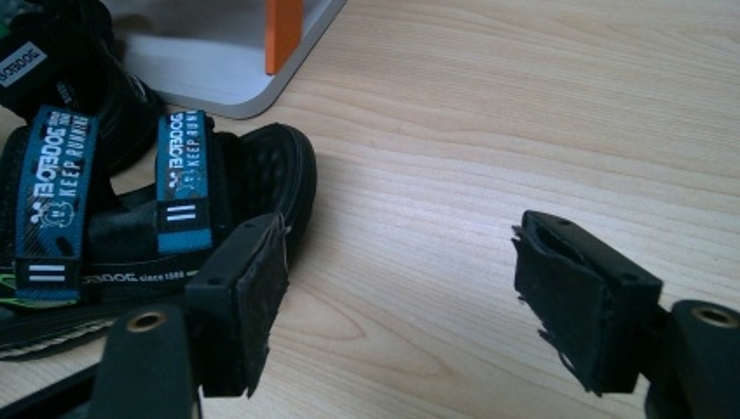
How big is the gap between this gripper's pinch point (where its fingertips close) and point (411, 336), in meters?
0.073

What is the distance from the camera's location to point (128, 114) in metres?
0.230

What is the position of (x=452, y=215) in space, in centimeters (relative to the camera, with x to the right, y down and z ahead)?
(4.2, 0.3, 19.2)

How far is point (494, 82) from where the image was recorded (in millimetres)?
232

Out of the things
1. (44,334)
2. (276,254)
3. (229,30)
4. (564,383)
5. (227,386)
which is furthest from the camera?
(229,30)

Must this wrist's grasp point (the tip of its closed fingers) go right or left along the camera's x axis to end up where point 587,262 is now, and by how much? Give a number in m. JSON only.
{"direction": "right", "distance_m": 0.034}

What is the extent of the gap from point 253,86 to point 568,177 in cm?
19.4

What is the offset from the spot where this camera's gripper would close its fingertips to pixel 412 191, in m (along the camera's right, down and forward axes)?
(0.014, -0.016, 0.090)

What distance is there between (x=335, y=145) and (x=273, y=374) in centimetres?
12.8

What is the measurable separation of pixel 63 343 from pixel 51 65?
14.6 centimetres

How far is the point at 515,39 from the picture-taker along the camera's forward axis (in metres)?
0.249

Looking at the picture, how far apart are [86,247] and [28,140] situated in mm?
43

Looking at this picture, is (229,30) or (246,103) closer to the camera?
(246,103)

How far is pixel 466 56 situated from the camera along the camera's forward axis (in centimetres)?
24.8

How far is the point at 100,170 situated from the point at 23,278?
5.1 centimetres

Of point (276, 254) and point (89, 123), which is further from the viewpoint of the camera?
point (89, 123)

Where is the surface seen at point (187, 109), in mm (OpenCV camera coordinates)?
(-127, -70, 263)

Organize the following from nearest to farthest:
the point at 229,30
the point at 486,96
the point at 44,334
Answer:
the point at 44,334
the point at 486,96
the point at 229,30

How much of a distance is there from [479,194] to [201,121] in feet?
0.449

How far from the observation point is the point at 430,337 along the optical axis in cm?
16.4

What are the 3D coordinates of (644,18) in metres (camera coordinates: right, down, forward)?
(0.176, -0.122, 0.240)

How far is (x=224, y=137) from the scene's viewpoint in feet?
0.591

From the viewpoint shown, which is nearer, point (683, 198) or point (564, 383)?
point (564, 383)

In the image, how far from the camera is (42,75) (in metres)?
0.204

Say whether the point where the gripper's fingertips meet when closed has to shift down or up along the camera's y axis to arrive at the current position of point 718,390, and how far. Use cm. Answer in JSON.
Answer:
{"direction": "down", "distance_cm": 1.7}

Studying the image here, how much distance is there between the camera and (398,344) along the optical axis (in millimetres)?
164

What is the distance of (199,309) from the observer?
2.60 inches
